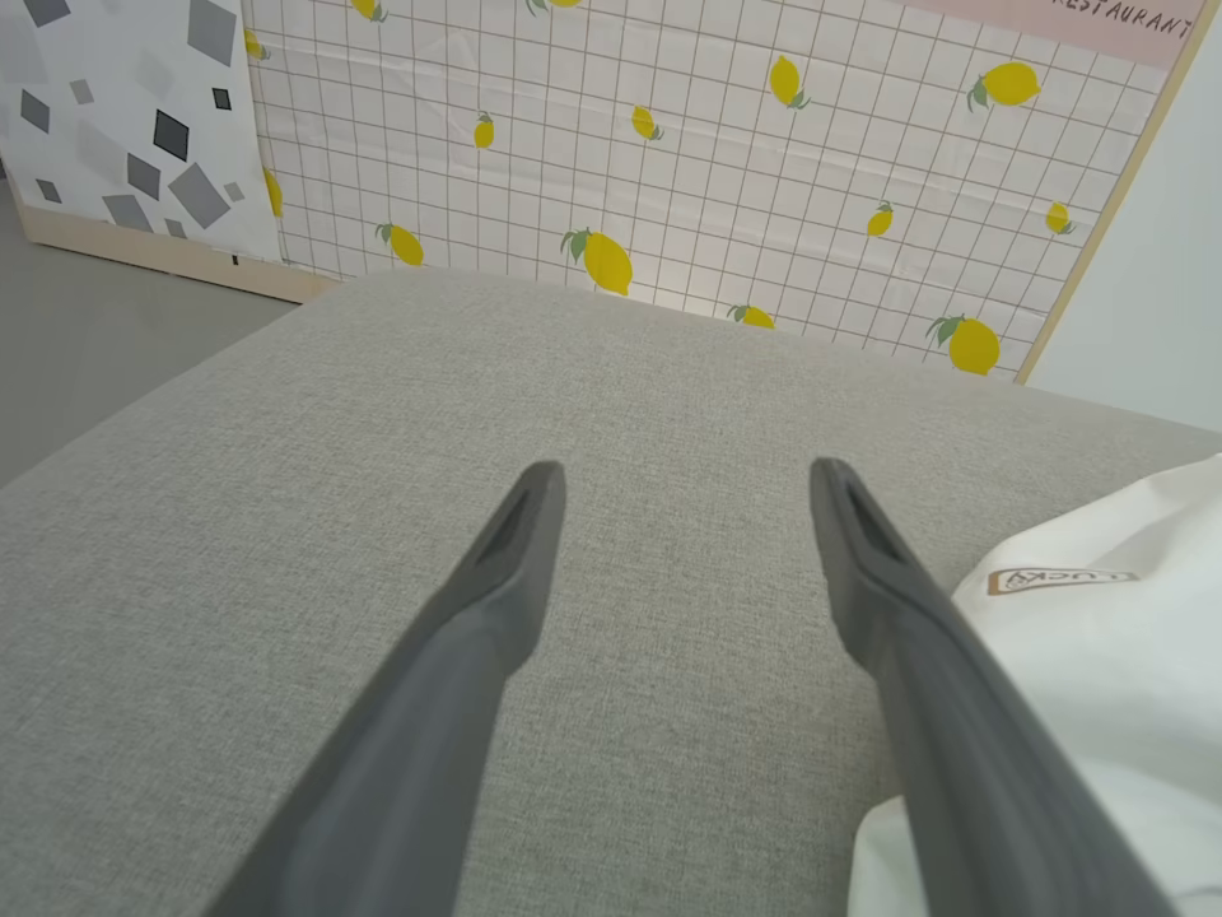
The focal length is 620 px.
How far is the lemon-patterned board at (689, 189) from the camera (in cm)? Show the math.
Real size ≈ 126.3 cm
Edge pixels: (270, 189), (1118, 189)
Size in pixels = 1118 − 270 = 848 px
Depth = focal length × real size / size in pixels = 620 × 126.3 / 848 = 92.3 cm
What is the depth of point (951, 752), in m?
0.06
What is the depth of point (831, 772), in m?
0.19
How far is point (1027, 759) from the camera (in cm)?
5.9
